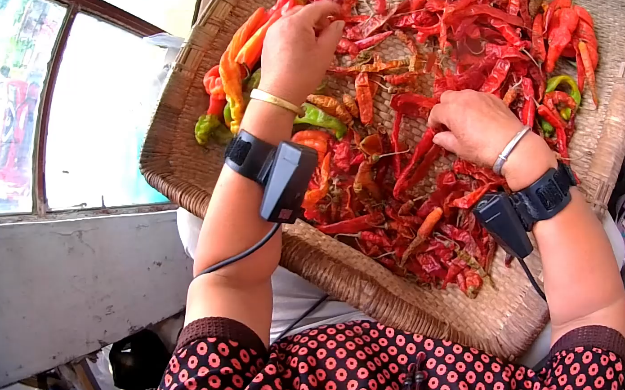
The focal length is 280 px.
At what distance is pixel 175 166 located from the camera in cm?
38.7

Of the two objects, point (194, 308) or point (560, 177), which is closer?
point (560, 177)

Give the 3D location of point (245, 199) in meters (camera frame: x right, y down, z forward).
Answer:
(-0.061, 0.004, 0.246)

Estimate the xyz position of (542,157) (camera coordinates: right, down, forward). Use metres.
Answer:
(0.189, -0.032, 0.170)

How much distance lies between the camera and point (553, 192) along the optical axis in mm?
163

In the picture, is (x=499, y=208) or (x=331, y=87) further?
(x=331, y=87)

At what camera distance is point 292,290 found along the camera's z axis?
379mm

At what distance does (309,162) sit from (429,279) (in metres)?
0.241

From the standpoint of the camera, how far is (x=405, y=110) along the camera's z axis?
315mm

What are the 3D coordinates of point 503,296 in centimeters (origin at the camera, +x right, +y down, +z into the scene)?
(22.9, 12.8, 26.3)

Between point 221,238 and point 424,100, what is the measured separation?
0.876 feet

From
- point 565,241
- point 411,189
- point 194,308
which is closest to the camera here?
point 565,241

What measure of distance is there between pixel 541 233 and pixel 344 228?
239 mm

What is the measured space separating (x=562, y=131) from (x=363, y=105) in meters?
0.259

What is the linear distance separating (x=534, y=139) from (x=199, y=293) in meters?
0.337

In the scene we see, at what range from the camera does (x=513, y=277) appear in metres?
0.261

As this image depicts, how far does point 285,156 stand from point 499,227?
0.635ft

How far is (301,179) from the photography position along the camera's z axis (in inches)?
8.92

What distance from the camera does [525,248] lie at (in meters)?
0.196

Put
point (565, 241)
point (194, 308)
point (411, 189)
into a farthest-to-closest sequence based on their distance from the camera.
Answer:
point (411, 189)
point (194, 308)
point (565, 241)

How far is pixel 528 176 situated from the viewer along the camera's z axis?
0.179 meters

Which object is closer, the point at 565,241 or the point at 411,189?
the point at 565,241

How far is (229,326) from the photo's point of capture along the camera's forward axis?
0.704 feet
